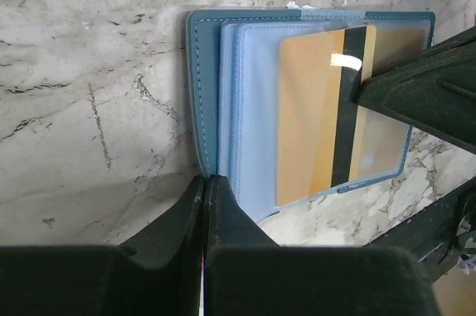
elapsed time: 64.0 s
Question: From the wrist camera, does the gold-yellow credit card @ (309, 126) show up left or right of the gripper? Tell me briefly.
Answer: right

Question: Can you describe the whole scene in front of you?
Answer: A blue wallet-like holder with stitched edges lies open on a pale, grey-veined marble-patterned surface. A gold-yellow card with a black stripe sits in it. Dark gripper parts reach in from the bottom and the right.

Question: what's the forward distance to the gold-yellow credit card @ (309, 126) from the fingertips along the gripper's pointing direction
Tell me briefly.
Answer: Estimated 0.033m.

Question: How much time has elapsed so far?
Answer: 64.0 seconds

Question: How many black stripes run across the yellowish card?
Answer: There is one black stripe.

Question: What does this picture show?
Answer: A blue stitched wallet or card holder with a gold-yellow card in it lies on a marble-patterned surface, with dark gripper parts around it.

